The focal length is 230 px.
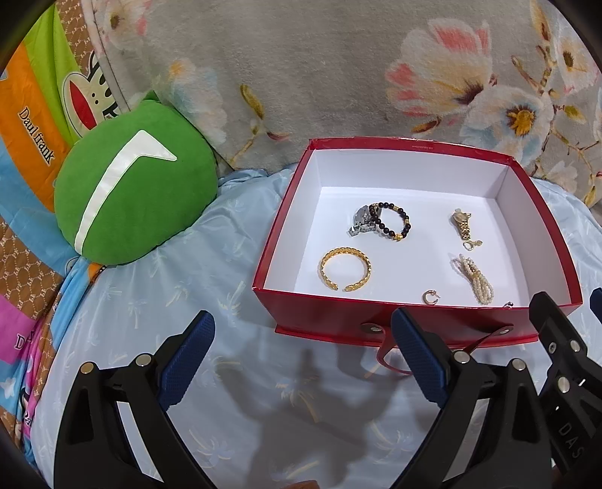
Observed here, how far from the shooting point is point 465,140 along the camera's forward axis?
0.306 meters

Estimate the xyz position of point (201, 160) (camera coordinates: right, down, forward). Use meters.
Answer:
(-0.186, -0.157, 0.386)

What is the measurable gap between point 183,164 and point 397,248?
0.374 metres

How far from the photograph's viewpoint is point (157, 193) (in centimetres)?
33.7

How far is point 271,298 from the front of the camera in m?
0.172

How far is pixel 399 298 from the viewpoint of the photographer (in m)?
0.232

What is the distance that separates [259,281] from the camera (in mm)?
179

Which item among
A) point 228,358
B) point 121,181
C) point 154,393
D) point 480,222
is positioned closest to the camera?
point 154,393

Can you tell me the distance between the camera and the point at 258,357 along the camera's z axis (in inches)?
8.42

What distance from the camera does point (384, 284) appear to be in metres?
0.246

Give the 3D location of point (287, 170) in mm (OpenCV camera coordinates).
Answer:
(-25, -133, 404)

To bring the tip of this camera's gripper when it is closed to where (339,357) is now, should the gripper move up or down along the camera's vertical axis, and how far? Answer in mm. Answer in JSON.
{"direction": "down", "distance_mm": 76}

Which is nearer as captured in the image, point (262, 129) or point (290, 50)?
point (290, 50)

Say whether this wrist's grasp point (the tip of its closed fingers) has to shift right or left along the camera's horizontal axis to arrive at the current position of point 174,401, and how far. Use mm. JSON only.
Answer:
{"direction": "left", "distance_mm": 45}

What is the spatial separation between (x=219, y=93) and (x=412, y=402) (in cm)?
48.9

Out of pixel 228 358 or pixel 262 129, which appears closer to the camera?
pixel 228 358

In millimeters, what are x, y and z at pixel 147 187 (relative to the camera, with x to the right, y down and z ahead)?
(-262, -97, 325)

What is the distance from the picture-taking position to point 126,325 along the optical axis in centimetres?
25.1

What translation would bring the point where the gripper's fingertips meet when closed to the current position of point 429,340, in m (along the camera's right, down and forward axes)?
(0.051, 0.003, -0.054)

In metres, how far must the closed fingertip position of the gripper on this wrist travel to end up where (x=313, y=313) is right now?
0.053

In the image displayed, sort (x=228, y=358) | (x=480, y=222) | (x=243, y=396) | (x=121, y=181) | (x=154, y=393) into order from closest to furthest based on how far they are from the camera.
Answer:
(x=154, y=393)
(x=243, y=396)
(x=228, y=358)
(x=480, y=222)
(x=121, y=181)

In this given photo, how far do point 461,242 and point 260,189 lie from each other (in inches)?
12.19

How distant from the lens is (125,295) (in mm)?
291

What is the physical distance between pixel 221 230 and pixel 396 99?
34.2 cm

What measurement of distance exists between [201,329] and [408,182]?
34.2cm

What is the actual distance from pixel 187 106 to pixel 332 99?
0.844 ft
